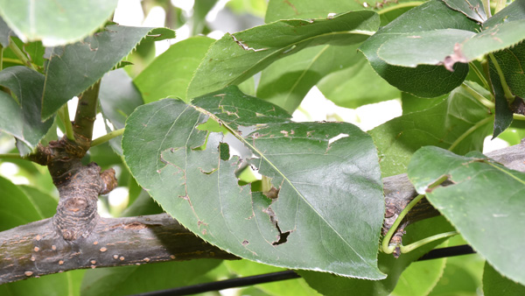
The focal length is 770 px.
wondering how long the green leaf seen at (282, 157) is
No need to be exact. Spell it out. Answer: Ten centimetres.
